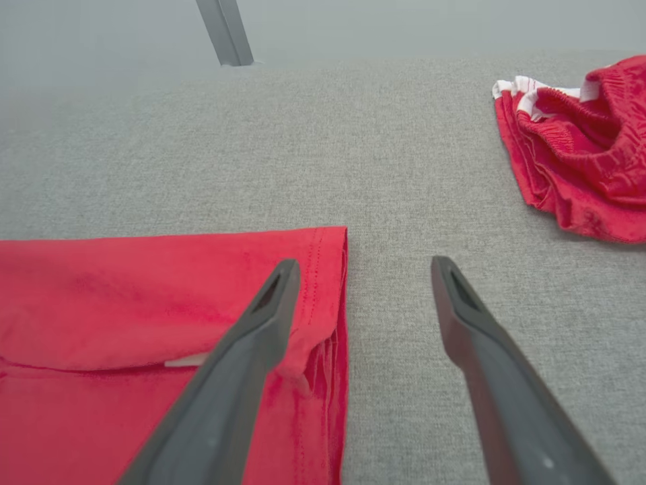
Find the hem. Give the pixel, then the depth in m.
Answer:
[326, 296], 0.168 m

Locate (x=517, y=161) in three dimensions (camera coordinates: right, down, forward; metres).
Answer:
(0.135, -0.056, 0.218)

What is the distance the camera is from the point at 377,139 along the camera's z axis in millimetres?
254

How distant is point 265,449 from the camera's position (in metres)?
0.143

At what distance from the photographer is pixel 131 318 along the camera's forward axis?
184 mm

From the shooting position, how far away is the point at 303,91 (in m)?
0.316

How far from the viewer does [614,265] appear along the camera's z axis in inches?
6.63

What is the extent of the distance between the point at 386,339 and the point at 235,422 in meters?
0.114

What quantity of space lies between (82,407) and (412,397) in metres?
0.160

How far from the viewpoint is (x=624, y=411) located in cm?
13.3

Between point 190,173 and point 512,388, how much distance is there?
25.1cm

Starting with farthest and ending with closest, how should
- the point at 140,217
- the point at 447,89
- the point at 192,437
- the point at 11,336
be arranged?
1. the point at 447,89
2. the point at 140,217
3. the point at 11,336
4. the point at 192,437

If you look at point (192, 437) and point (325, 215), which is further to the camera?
point (325, 215)

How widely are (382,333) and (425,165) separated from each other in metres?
0.126

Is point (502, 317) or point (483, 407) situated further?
point (502, 317)

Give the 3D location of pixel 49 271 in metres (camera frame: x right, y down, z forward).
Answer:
(-0.159, 0.017, 0.203)

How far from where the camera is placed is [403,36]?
1.938 feet

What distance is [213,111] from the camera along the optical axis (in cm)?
31.1
